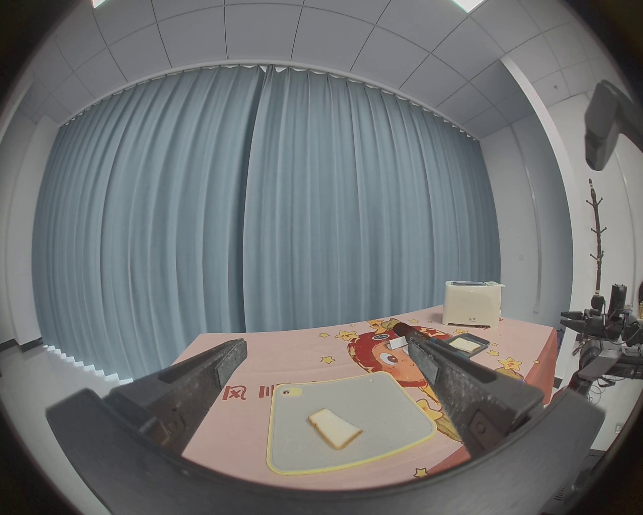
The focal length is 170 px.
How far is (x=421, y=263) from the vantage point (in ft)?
4.666

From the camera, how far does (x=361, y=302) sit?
124.1 cm

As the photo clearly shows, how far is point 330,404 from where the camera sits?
0.854 feet

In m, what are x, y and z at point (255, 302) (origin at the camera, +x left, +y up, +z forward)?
(0.425, -0.285, 1.047)

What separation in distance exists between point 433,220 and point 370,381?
5.252 feet

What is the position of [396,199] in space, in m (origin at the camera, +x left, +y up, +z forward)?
(-0.626, 0.491, 1.370)

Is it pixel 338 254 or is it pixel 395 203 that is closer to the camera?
pixel 338 254

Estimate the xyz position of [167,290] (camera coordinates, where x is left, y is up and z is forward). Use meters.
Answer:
(1.035, -0.223, 0.924)

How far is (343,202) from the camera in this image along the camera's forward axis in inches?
48.78

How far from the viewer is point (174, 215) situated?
0.916 m

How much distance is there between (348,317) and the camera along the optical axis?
1.229m

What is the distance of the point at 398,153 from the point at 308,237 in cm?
117.0

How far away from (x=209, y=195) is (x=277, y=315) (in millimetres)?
900

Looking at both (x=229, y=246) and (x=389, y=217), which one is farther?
(x=389, y=217)

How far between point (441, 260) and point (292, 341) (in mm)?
1595

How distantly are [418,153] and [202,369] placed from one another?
2058 millimetres

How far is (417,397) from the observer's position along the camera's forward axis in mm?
252

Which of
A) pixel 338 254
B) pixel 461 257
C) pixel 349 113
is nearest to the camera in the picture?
pixel 338 254

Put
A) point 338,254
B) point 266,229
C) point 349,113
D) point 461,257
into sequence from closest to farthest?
point 266,229 < point 338,254 < point 349,113 < point 461,257

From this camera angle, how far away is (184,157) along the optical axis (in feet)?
3.010

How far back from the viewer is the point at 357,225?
1255 mm

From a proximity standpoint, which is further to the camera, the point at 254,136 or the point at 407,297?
the point at 407,297

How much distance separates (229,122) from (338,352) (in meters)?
1.586
